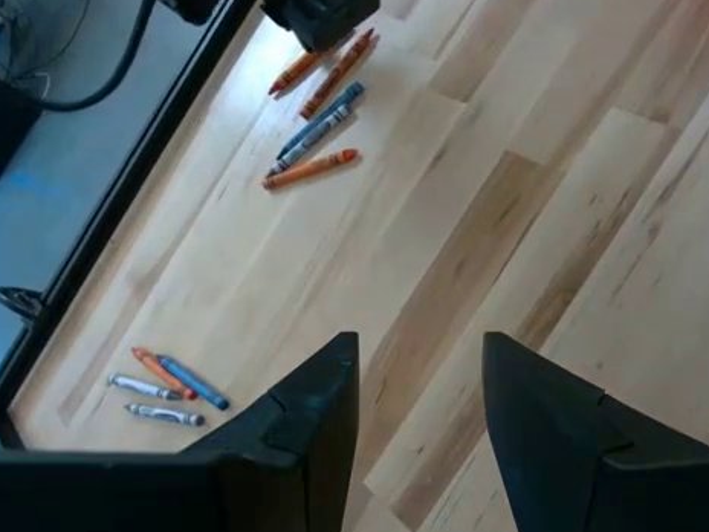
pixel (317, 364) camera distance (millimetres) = 86
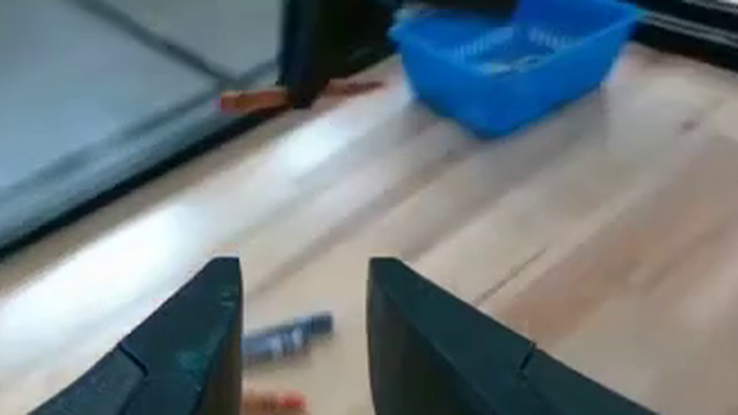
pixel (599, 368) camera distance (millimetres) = 392
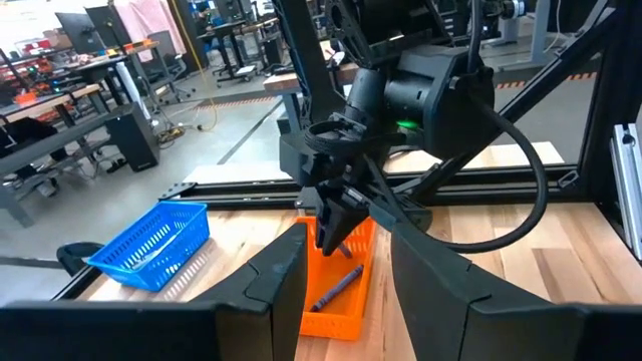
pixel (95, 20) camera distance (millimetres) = 3658
